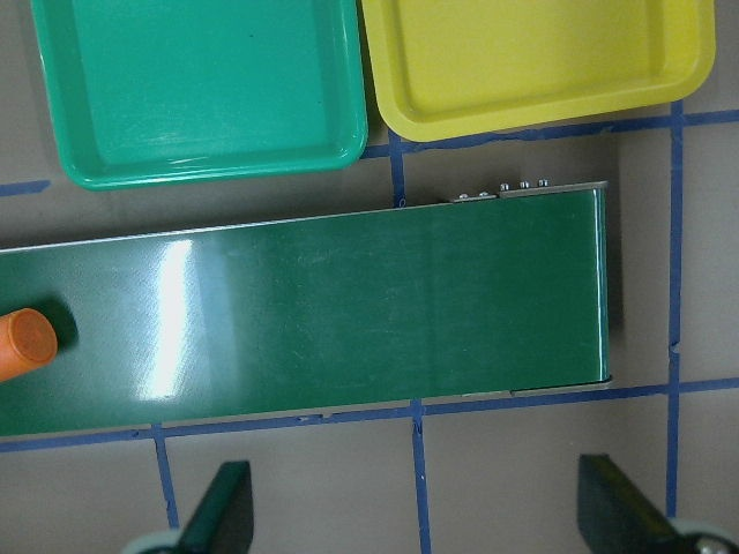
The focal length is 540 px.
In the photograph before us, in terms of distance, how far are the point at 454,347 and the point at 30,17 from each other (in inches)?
17.20

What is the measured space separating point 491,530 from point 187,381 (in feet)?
1.073

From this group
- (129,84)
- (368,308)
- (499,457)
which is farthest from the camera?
(499,457)

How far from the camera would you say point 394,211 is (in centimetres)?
39.7

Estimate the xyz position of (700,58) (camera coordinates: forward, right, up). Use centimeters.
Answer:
(41.1, 25.3, 16.9)

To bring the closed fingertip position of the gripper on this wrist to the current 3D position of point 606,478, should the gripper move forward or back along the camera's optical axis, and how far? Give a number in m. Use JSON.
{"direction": "back", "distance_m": 0.031}

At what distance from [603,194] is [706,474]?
31.6 cm

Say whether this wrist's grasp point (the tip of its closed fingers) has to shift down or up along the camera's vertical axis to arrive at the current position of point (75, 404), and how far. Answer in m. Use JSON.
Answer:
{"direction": "down", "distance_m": 0.044}

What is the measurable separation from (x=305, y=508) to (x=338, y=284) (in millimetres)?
251

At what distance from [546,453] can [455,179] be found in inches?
10.72

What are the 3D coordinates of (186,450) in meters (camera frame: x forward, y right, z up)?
(0.512, -0.177, -0.166)

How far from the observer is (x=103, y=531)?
531 millimetres

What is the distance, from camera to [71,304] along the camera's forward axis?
0.414 m

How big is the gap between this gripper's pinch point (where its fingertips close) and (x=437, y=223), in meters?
0.259

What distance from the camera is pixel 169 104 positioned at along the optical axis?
448mm

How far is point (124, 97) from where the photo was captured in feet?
1.467

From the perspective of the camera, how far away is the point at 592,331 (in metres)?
0.412

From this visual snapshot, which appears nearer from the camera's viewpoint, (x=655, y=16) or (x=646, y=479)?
(x=655, y=16)

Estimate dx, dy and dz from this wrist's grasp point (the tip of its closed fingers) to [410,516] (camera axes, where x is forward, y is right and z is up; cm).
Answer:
(36.4, 2.6, -17.6)

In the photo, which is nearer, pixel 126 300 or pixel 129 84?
pixel 126 300

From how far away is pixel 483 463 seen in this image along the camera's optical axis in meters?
0.512

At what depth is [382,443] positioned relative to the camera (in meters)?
0.508

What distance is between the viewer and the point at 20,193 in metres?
0.466

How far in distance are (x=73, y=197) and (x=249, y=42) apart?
20.4 cm

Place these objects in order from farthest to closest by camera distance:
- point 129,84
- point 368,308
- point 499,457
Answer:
point 499,457, point 129,84, point 368,308

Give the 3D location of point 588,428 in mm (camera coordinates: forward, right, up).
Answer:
(504, 203, -142)

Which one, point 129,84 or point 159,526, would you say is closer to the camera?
point 129,84
